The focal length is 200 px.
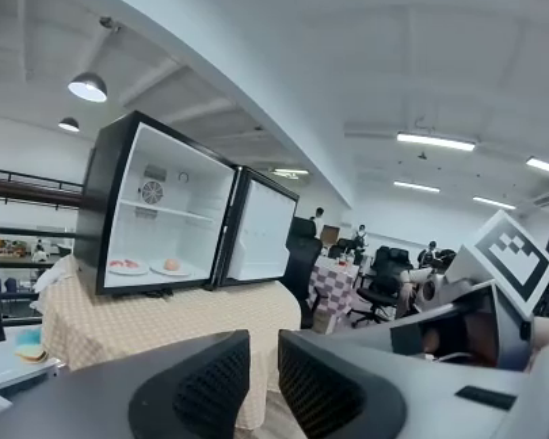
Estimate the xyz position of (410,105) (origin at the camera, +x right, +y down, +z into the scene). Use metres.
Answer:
(2.416, -2.044, 3.064)

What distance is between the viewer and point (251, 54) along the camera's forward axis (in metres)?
1.706

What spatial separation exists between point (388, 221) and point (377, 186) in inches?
43.70

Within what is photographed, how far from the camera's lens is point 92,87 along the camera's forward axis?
1687 mm

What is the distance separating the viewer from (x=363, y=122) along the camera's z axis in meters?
3.936

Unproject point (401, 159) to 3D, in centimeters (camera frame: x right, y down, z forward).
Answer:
(322.1, -154.0, 469.4)

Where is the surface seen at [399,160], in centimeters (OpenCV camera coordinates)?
(319.8, -152.7, 478.6)

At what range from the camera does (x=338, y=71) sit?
110.63 inches

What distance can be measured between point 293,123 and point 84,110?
4.278m

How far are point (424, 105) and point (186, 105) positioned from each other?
4.672m

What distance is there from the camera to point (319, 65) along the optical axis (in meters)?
2.807

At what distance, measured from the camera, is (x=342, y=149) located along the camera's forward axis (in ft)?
14.661

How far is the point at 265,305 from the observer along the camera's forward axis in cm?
73.6

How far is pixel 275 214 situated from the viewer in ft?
3.046

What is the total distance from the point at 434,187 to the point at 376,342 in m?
6.583

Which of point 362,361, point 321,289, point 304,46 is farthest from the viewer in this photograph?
point 304,46

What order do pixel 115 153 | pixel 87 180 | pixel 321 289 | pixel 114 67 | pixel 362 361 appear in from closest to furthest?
pixel 362 361
pixel 115 153
pixel 87 180
pixel 321 289
pixel 114 67

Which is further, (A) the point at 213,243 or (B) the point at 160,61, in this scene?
(B) the point at 160,61

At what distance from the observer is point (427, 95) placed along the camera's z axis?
106.15 inches

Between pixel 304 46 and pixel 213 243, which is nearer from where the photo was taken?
pixel 213 243

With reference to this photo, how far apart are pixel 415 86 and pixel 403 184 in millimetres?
3159

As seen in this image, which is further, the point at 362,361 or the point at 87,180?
the point at 87,180

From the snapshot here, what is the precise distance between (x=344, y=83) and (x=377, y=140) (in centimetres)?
170.3
